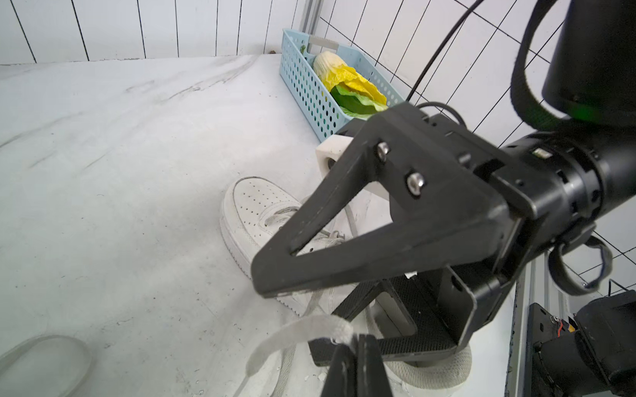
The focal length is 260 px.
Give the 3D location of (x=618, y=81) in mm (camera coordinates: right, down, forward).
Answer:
(109, -40, 84)

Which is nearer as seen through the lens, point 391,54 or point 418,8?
point 418,8

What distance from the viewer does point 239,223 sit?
25.4cm

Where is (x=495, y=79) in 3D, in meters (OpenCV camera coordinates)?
(0.339, -0.213, 0.470)

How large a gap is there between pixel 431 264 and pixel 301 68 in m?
0.477

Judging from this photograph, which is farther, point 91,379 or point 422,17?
point 422,17

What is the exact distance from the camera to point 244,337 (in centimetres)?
23.9

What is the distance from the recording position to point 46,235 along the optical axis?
0.797ft

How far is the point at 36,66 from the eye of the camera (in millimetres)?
359

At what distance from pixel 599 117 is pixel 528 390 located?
0.339m

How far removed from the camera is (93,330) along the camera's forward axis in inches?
8.34

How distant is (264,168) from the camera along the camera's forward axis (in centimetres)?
38.1

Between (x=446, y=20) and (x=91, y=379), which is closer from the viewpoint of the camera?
(x=91, y=379)

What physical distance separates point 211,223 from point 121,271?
0.085 m

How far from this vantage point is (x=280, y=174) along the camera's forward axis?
1.261 ft

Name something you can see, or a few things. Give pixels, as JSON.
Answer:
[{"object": "lace", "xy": [299, 331]}]

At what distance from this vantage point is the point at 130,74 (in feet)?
1.343

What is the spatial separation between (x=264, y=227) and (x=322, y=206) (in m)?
0.152
